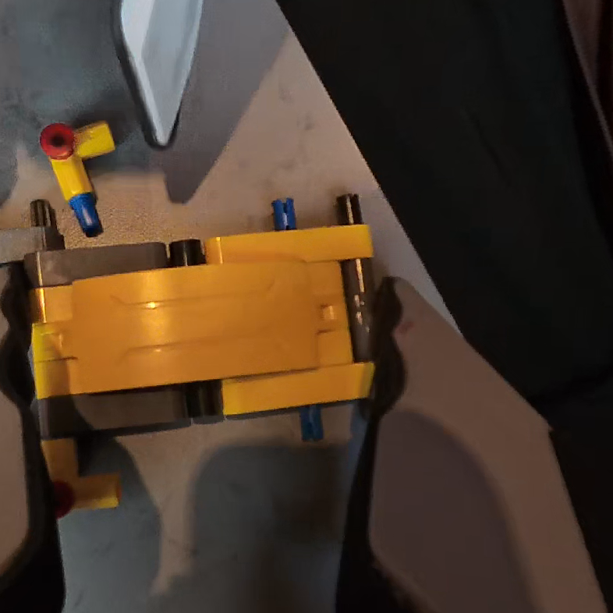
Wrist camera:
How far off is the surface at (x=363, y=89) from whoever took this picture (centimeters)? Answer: About 26.7 centimeters.
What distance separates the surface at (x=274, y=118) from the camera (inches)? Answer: 6.2 inches, roughly.
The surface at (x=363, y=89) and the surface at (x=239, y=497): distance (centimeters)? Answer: About 18.4 centimeters, straight-line.
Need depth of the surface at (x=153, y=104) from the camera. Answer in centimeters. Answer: Estimated at 11.6 centimeters.
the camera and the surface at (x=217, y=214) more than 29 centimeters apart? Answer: No.
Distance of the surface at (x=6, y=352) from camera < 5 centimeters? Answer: No.
